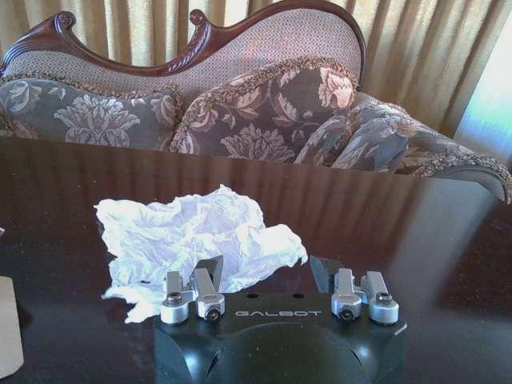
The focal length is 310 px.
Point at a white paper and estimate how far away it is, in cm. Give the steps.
Pixel: (155, 239)
Edge pixels: (111, 262), (299, 238)
Apparent size = sqrt((299 - 111)**2 + (262 - 238)**2) = 190 px
Real size ~ 14.7 cm
Depth = focal length * real size / apparent size = 310 * 14.7 / 190 = 24.0 cm
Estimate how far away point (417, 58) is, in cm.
204.9
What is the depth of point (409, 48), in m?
2.017
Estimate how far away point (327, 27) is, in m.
1.383
